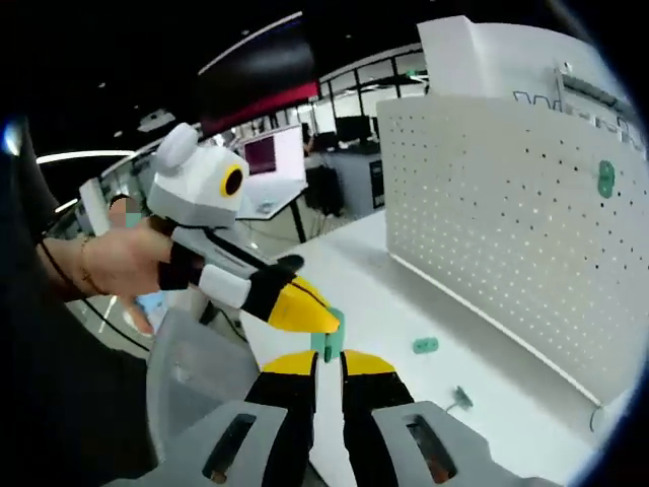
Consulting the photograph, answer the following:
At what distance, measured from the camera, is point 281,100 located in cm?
55.3

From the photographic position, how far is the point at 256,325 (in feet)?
1.351

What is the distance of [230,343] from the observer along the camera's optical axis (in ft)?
1.095

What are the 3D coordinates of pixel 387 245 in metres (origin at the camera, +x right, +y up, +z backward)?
(0.153, 0.015, -0.535)

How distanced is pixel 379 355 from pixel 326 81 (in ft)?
18.783

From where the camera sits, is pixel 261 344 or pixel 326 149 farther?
pixel 326 149

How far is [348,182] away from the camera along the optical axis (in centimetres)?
250.3

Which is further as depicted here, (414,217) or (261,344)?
(414,217)

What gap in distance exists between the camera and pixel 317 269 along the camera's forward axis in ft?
1.781

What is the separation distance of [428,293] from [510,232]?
0.220 m

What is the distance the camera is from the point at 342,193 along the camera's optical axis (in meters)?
2.667

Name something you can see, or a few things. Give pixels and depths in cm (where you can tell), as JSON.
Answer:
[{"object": "hook", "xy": [328, 353]}, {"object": "pegboard", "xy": [508, 214], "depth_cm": 22.7}]

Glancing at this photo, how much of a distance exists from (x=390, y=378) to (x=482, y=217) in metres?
0.313

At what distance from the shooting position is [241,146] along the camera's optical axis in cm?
85.3

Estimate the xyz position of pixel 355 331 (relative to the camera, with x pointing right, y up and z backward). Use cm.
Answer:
(5.0, -14.6, -37.0)

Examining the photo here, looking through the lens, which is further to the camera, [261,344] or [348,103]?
[348,103]

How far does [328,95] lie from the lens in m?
4.304

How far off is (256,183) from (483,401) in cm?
102.4
